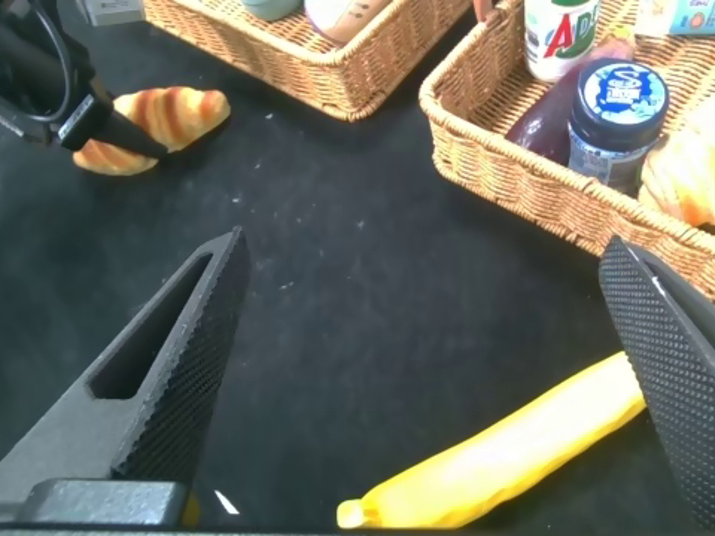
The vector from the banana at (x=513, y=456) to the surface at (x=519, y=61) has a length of 0.31 metres.
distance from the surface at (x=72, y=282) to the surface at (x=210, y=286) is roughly 0.39 metres
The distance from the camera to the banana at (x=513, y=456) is 0.25 metres.
